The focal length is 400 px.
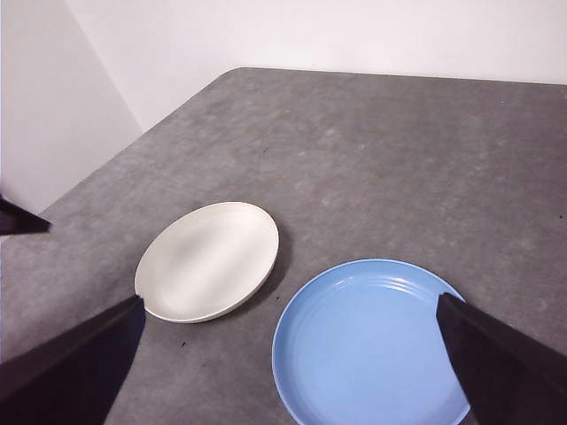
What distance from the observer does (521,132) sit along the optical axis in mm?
579

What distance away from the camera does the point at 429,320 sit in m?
0.409

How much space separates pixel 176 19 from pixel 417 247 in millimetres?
867

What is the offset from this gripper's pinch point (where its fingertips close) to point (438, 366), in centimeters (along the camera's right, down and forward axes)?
(13.8, 11.5, 25.2)

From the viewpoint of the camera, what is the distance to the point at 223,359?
44.4 cm

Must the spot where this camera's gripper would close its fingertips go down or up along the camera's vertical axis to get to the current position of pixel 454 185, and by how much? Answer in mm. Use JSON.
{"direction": "up", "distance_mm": 64}

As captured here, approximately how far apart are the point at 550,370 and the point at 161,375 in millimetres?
449

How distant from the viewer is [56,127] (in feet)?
3.937

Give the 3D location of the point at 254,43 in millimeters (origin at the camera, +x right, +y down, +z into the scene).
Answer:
(-85, -396, 946)

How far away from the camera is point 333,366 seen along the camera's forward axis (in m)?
0.399

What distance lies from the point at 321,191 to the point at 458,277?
0.238 meters

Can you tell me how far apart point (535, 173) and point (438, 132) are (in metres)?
0.159

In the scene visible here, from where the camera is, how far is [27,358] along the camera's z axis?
8.5 cm

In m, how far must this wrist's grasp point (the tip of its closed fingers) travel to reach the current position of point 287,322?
0.321

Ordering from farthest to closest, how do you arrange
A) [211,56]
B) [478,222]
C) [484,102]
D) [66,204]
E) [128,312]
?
1. [211,56]
2. [66,204]
3. [484,102]
4. [478,222]
5. [128,312]

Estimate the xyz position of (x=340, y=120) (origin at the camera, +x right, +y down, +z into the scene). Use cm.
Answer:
(9.1, -16.5, 72.9)

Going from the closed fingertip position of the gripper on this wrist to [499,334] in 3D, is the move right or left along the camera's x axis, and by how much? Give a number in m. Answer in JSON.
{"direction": "right", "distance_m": 0.048}

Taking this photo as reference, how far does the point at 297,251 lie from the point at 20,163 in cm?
102.9

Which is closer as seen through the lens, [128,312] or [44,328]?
[128,312]

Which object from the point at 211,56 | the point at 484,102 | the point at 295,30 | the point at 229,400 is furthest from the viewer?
the point at 211,56

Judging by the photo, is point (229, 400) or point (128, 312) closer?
point (128, 312)

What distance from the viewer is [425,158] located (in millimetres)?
594

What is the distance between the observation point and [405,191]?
555mm

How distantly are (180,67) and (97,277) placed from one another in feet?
2.390

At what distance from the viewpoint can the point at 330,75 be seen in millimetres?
869

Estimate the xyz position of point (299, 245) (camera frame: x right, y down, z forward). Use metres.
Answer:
(0.011, 0.047, 0.537)
